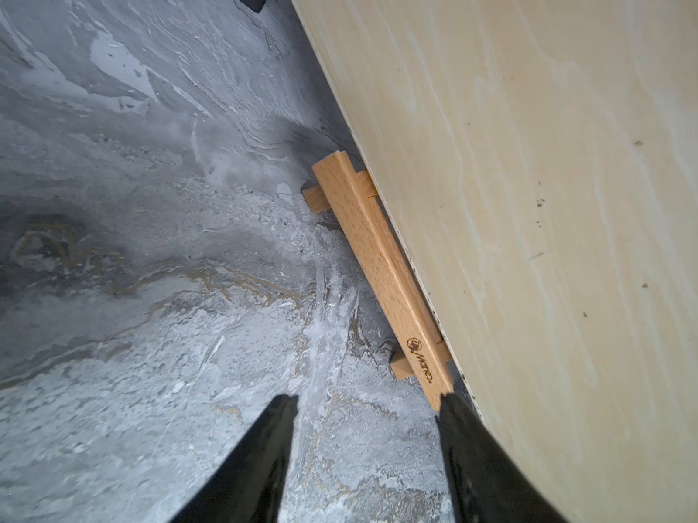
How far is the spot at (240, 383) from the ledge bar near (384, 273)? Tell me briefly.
The distance from the spot at (240, 383) to the ledge bar near (384, 273) is 109 mm.
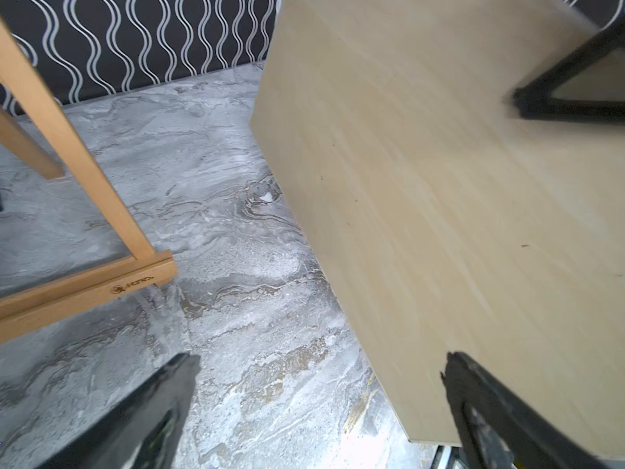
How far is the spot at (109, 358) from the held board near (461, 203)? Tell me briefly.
The distance from the spot at (109, 358) to the held board near (461, 203) is 367 mm.
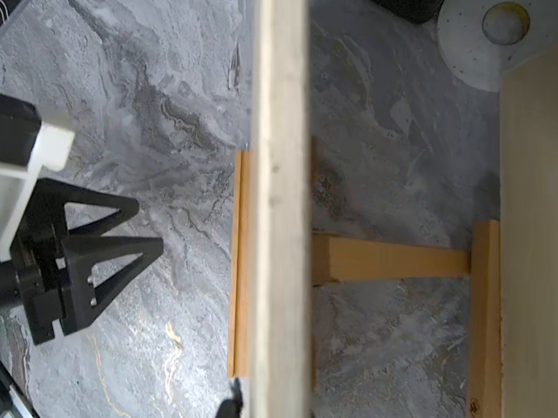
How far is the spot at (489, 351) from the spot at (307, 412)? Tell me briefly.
The distance from the spot at (489, 351) to the spot at (307, 412) is 298 mm.
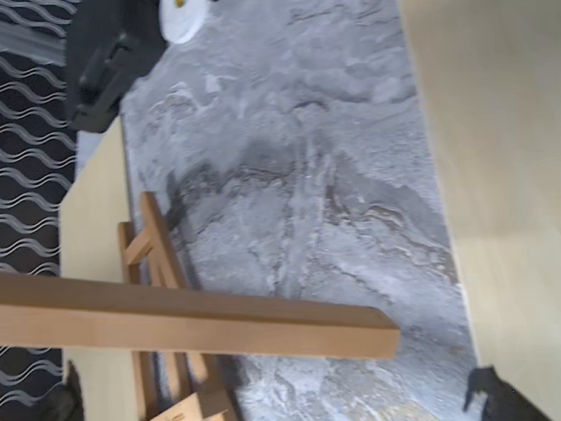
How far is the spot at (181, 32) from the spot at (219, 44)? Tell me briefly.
The distance from the spot at (181, 32) to the spot at (219, 44) is 82 mm.
